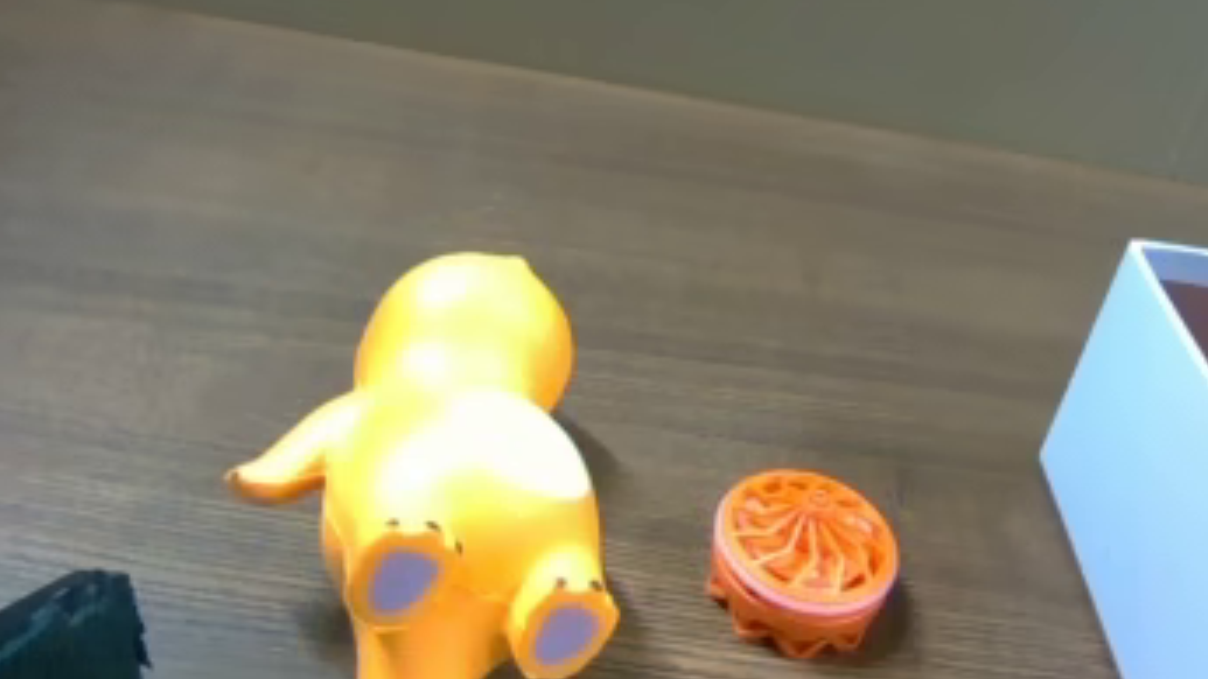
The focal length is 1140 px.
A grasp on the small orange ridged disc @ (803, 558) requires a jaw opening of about 2.0 in.
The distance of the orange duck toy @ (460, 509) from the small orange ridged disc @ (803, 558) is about 4.2 in.
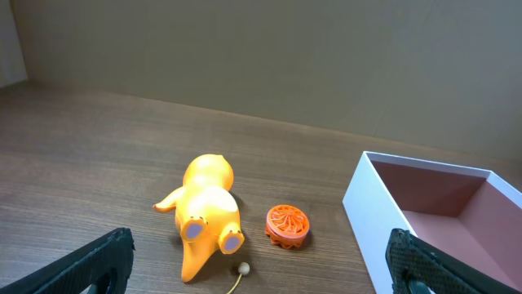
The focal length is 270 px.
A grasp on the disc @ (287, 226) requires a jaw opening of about 2.0 in.
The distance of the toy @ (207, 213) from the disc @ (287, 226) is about 4.2 in.
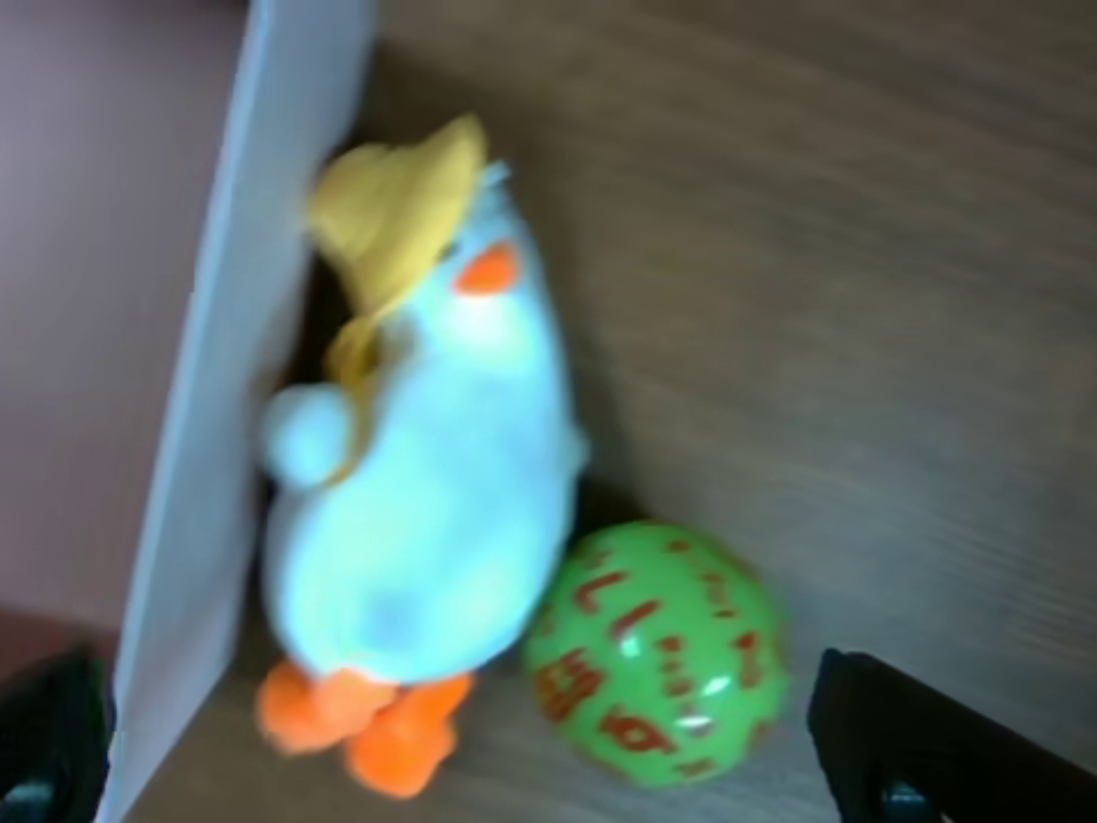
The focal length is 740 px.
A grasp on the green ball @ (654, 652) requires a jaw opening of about 2.3 in.
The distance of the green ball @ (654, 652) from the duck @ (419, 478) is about 2.5 in.
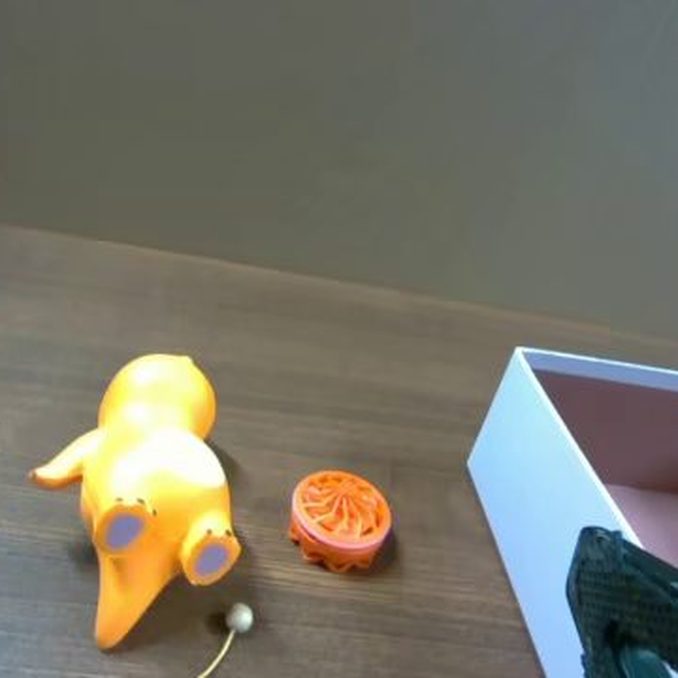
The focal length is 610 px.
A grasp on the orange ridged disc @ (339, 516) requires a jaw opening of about 2.0 in.
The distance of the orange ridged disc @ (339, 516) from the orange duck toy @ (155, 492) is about 4.3 in.
